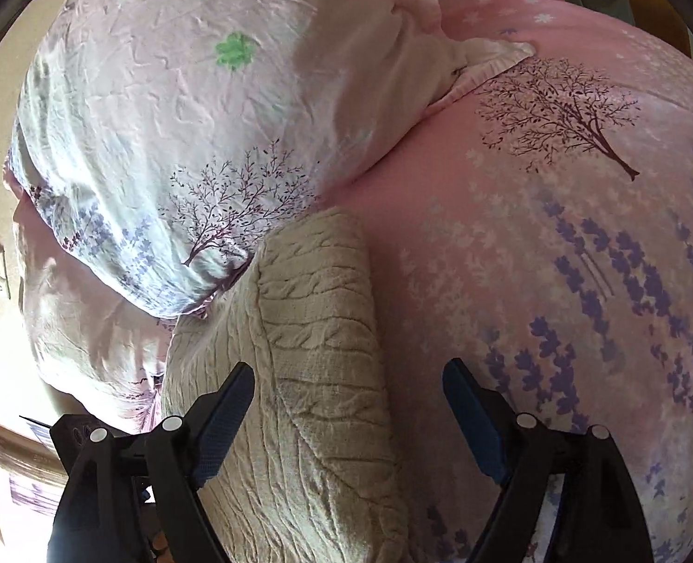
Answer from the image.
Q1. In this picture, how far from the camera is the spot at (129, 159)? (in centimeters) Format: JSON
A1. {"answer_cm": 15.2}

Q2. How much distance separates the camera from the spot at (370, 180)? (in centimeters) Format: JSON
A2. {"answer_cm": 20.3}

Q3. closest to cam between the spot at (233, 329) and the spot at (483, 514)? Format: JSON
A3. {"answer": "spot at (483, 514)"}

